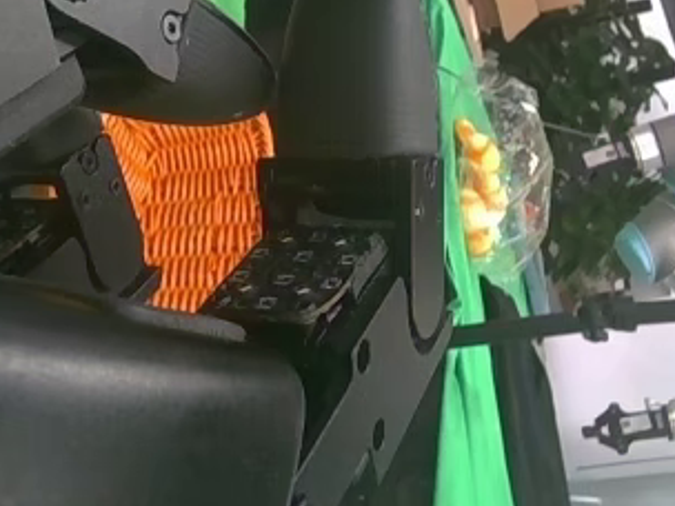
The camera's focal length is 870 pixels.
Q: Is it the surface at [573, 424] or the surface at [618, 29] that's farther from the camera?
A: The surface at [618, 29]
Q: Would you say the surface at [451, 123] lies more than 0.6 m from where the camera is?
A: Yes
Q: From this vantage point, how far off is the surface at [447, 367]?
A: ~1.00 m
